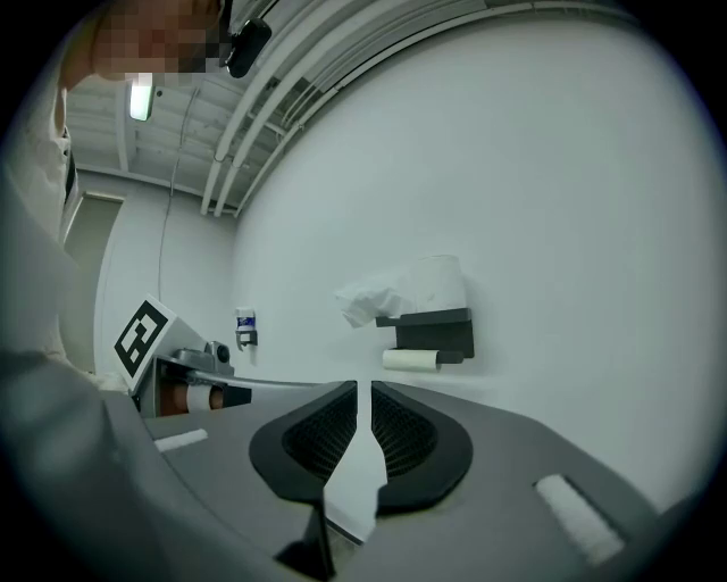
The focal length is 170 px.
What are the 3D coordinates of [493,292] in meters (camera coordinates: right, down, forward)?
(0.237, -0.001, 0.274)

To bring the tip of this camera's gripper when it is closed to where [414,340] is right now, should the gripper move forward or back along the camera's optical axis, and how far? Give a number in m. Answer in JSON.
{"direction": "forward", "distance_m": 0.260}

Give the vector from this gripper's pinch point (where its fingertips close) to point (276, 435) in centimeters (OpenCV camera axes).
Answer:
(-2.7, 0.1, -5.7)

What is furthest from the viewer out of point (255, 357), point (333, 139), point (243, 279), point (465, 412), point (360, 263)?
point (243, 279)

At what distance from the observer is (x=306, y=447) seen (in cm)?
6.1

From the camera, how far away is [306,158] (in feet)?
2.719

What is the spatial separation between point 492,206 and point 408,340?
1.106 ft

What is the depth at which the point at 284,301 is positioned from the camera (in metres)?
0.758

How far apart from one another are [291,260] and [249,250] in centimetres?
85.6

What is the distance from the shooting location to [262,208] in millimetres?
1192

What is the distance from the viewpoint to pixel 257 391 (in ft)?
0.286

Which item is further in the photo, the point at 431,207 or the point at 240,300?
the point at 240,300

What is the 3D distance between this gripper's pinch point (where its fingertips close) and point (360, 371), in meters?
0.387

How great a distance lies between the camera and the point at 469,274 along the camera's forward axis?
0.305 m

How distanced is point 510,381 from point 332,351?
18.67 inches

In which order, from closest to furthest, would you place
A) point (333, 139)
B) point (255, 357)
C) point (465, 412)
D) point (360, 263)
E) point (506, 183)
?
point (465, 412) → point (506, 183) → point (360, 263) → point (333, 139) → point (255, 357)

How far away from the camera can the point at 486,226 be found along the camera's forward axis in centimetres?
28.5

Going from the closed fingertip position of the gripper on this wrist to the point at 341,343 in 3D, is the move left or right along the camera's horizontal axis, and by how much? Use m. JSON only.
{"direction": "left", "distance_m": 0.066}

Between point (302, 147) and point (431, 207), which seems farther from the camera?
point (302, 147)

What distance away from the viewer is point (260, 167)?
142.1 centimetres

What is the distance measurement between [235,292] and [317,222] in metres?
1.384

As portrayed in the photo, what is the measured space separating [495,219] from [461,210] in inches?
2.89

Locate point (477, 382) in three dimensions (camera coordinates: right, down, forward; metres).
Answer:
(0.216, 0.171, 0.273)

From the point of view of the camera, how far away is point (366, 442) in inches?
16.26

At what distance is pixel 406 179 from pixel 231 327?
2125 millimetres

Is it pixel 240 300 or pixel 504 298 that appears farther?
pixel 240 300

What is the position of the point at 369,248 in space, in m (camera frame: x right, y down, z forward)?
(0.013, -0.125, 0.467)
